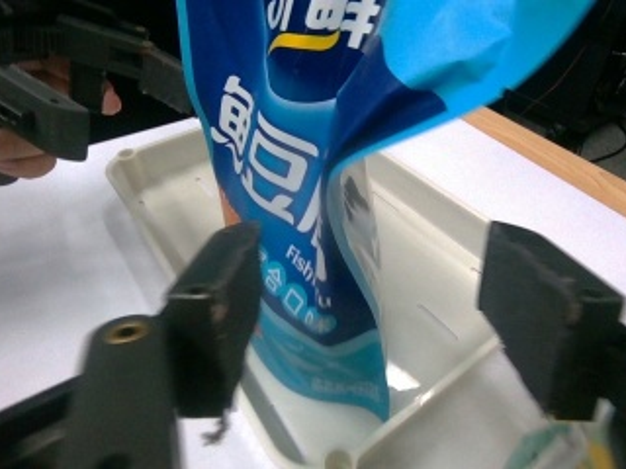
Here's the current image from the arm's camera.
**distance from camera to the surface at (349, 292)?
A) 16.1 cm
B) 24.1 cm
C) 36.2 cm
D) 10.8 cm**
A)

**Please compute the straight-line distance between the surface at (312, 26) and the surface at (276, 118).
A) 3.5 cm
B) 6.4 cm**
A)

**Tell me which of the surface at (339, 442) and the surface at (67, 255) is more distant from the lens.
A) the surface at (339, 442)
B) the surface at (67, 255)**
B)

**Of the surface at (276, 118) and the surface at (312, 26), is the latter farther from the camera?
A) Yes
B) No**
B)

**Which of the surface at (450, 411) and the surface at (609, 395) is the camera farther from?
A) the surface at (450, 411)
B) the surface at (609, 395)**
A)

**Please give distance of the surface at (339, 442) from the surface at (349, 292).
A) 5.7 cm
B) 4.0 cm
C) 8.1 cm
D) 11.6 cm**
D)

